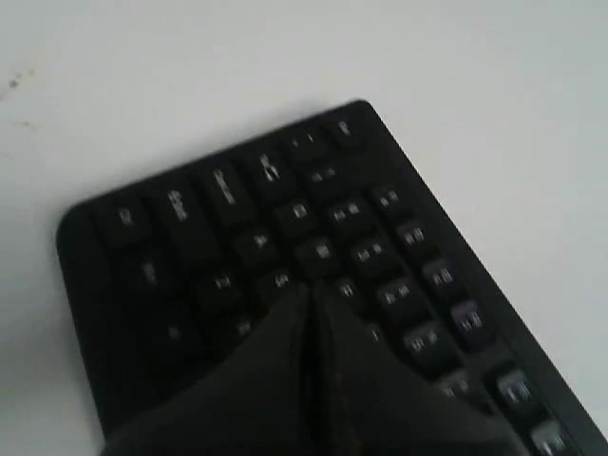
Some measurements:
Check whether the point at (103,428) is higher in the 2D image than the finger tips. no
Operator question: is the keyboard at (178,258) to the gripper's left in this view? yes
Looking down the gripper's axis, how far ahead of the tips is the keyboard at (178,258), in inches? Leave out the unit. 2.1
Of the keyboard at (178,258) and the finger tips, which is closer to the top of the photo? the keyboard at (178,258)
